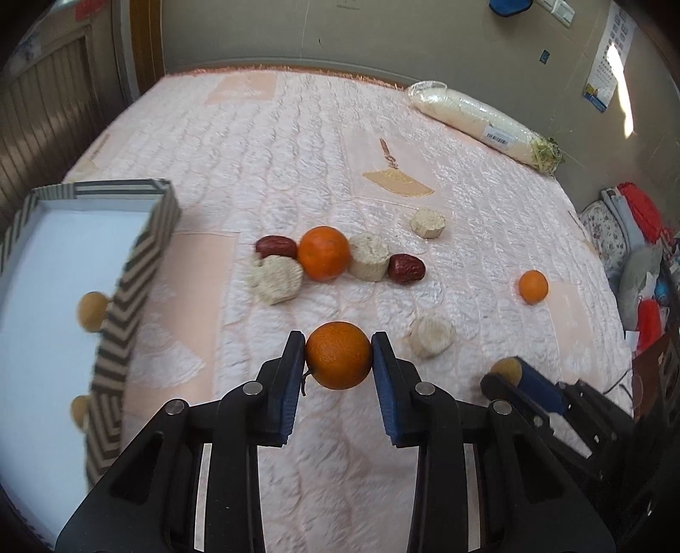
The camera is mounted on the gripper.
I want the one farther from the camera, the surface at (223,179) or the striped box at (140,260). the surface at (223,179)
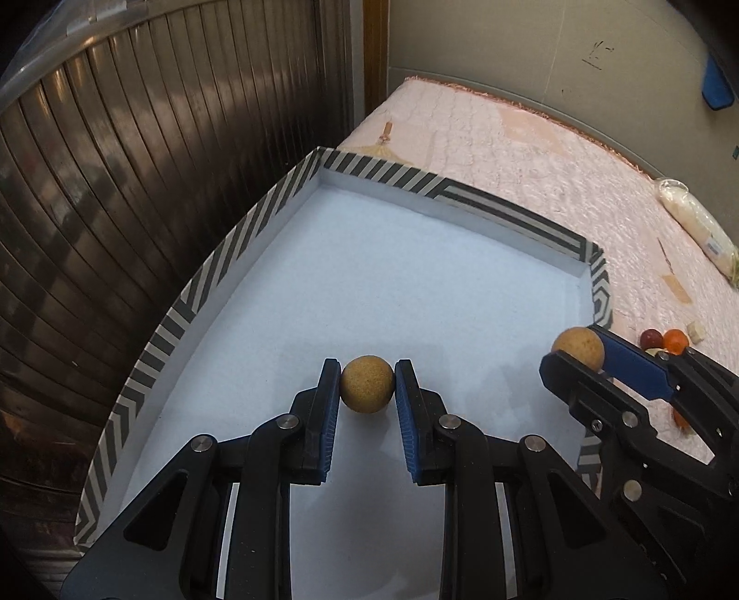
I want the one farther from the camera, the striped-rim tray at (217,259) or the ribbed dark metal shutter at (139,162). the ribbed dark metal shutter
